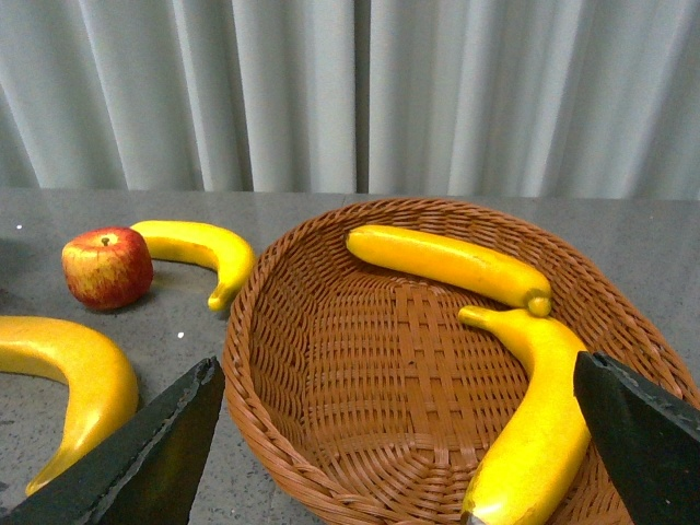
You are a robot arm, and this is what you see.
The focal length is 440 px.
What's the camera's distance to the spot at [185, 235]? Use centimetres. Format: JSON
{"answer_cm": 44}
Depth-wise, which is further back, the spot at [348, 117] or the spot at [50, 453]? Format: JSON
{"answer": "spot at [348, 117]"}
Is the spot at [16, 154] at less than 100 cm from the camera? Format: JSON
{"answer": true}
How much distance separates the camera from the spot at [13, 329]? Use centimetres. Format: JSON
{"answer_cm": 31}
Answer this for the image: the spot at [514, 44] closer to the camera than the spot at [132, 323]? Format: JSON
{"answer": false}
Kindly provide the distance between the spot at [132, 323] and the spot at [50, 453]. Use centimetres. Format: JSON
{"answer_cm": 13}
